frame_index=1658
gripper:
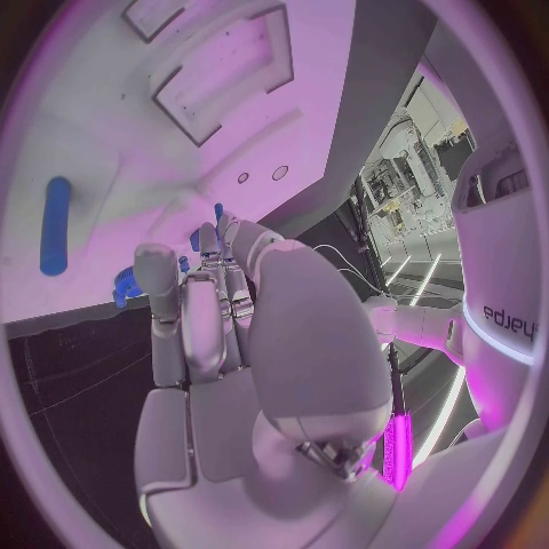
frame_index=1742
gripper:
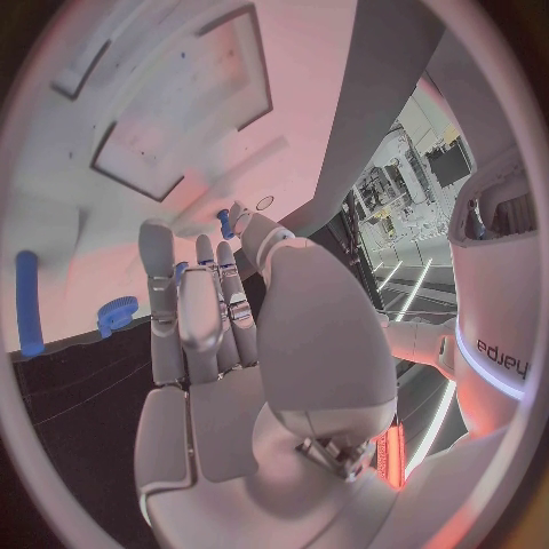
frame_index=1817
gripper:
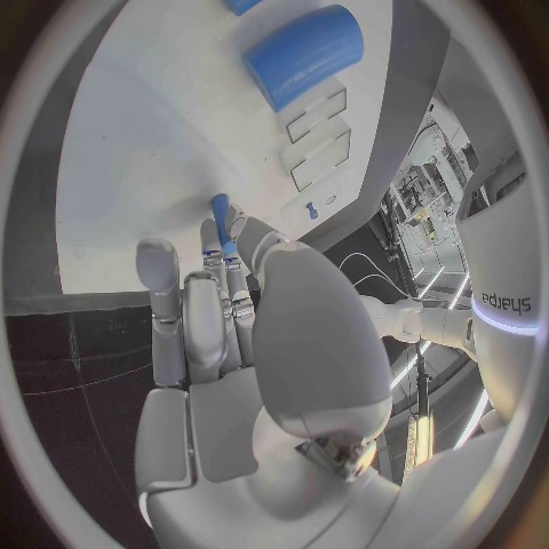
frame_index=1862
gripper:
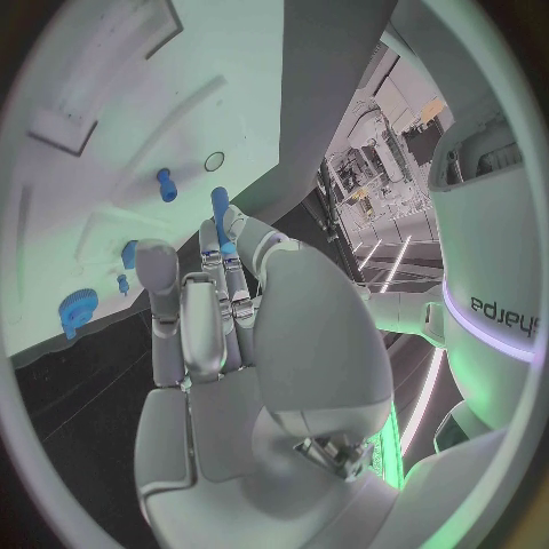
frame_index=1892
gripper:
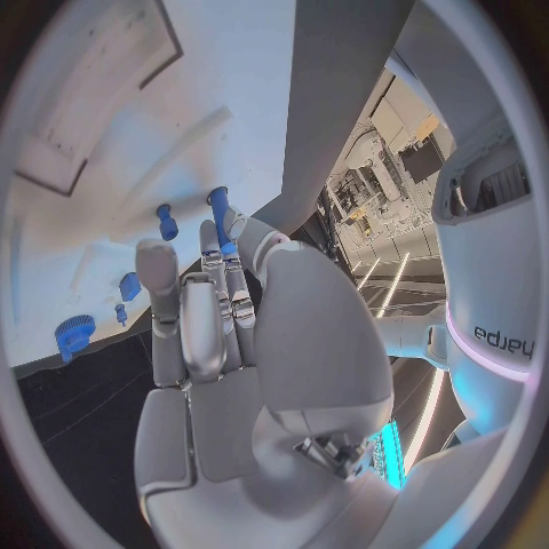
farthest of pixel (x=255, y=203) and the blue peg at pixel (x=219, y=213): pixel (x=255, y=203)
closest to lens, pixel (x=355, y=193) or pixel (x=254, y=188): pixel (x=254, y=188)
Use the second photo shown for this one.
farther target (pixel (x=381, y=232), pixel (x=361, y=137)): pixel (x=381, y=232)
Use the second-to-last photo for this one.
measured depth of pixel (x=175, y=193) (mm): 104
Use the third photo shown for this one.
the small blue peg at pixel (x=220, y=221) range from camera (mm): 126
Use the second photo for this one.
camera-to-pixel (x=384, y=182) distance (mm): 2603
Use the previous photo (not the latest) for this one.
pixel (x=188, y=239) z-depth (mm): 243
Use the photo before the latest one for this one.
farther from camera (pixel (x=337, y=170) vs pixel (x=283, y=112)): pixel (x=337, y=170)
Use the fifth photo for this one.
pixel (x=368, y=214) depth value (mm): 3218
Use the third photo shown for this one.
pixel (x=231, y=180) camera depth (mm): 130
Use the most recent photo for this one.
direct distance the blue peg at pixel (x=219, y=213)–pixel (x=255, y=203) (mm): 98
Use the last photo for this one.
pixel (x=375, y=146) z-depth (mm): 1884
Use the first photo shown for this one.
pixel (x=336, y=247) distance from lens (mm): 676
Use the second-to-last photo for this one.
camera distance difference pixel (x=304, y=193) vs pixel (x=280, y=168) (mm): 308
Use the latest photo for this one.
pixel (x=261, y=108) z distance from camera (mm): 88
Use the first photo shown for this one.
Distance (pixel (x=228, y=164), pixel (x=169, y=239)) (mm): 103
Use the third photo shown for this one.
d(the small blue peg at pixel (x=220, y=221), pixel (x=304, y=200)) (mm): 143
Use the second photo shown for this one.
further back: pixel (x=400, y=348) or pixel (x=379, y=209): pixel (x=379, y=209)
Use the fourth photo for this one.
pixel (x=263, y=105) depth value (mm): 113
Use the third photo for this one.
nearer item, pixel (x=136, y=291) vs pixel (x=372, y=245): pixel (x=136, y=291)
